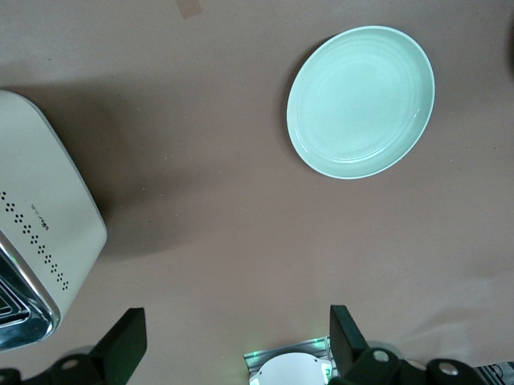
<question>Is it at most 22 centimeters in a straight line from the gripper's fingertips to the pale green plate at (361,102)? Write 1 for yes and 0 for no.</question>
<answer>0</answer>
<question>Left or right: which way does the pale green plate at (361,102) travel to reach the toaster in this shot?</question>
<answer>left</answer>
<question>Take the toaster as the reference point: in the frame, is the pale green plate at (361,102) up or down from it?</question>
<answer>up</answer>
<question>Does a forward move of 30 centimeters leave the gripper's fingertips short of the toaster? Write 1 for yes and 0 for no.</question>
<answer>0</answer>
